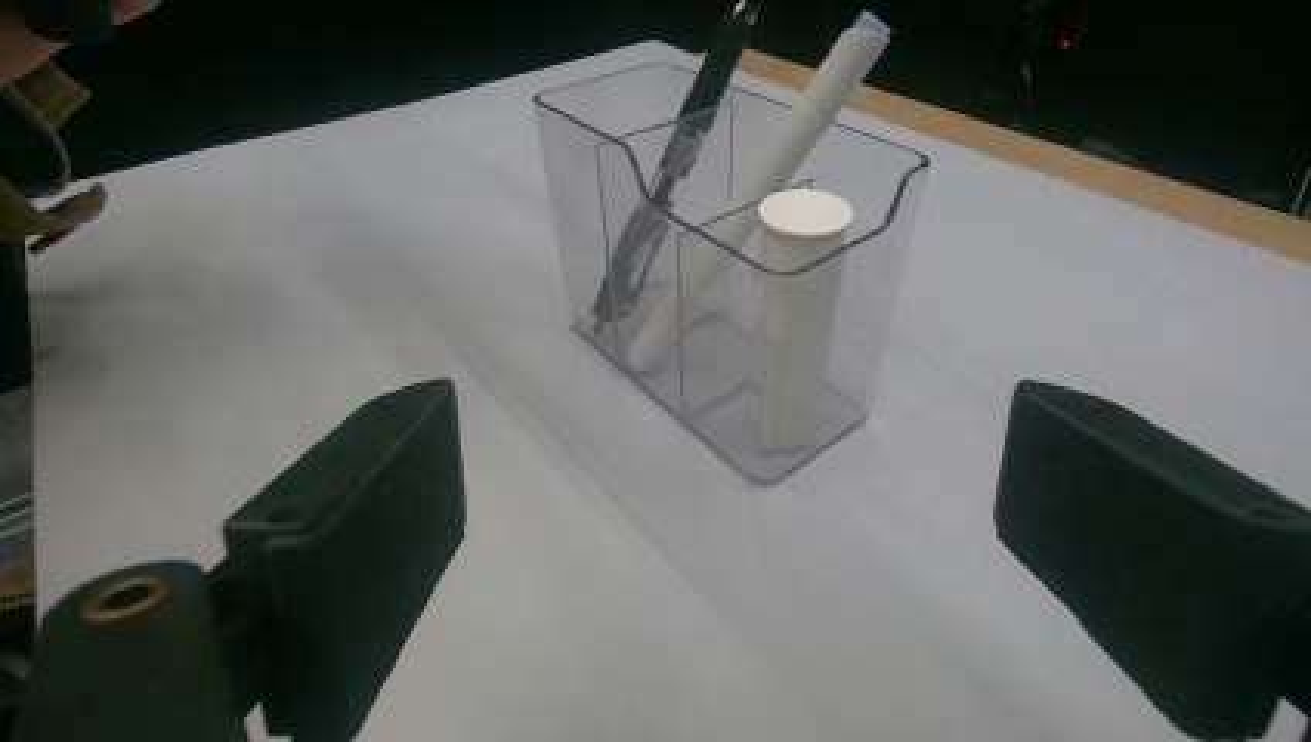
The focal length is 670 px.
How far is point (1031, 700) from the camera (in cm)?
17.2
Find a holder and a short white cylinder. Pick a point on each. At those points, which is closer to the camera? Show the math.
Holder: at (697, 375), depth ≈ 22.8 cm
Short white cylinder: at (808, 214), depth ≈ 18.8 cm
Comparison: 18.8 < 22.8
Answer: short white cylinder
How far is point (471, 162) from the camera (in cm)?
44.5
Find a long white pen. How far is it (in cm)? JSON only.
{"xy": [861, 41], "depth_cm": 18.9}
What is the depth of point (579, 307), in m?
0.28
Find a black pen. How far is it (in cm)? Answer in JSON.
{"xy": [644, 230], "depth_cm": 21.2}
